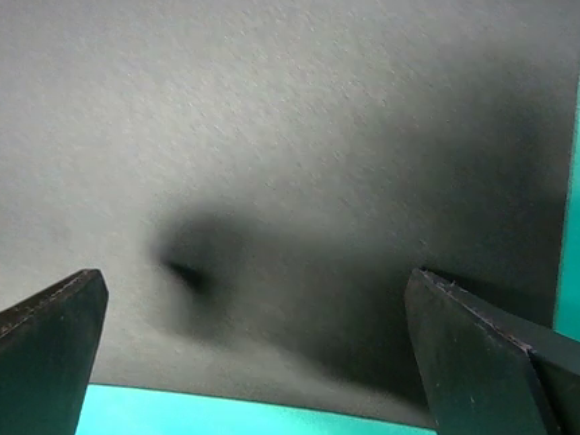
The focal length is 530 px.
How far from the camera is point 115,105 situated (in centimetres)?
16.7

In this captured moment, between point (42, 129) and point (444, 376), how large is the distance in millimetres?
148

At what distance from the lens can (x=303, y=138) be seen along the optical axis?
154 mm

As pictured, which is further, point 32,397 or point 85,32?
point 85,32

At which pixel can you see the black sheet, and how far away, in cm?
(230,90), 15.6 cm

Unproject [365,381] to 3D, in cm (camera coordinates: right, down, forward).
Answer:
(2.3, 5.0, 16.4)

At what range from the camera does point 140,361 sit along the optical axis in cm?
18.3

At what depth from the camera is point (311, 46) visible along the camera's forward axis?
5.84 inches

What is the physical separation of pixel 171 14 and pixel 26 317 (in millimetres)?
99

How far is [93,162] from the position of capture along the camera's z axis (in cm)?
17.3

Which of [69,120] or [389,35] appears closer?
[389,35]

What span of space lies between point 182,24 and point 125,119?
35 mm

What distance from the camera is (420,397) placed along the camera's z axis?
16.1 cm

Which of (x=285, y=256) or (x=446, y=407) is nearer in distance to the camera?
(x=446, y=407)

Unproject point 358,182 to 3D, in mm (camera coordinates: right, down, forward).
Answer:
(19, -10, 153)

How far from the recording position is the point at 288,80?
0.497 ft

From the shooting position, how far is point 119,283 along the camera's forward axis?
0.178m
